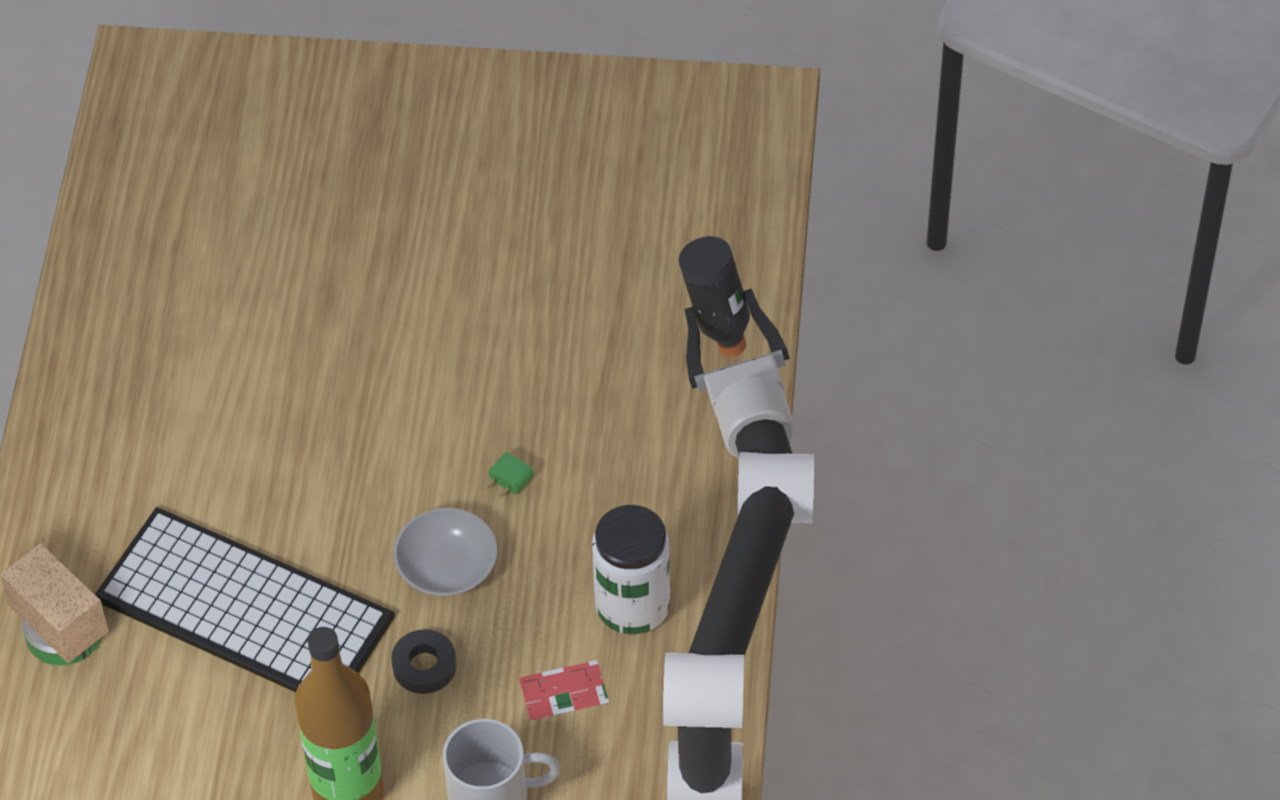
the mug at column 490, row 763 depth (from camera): 377cm
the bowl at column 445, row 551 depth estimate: 392cm
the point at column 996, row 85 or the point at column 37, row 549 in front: the point at column 37, row 549
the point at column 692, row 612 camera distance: 388cm
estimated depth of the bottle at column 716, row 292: 370cm
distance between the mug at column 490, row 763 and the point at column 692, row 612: 28cm
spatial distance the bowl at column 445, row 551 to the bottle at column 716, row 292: 46cm
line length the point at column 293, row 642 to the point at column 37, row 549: 29cm
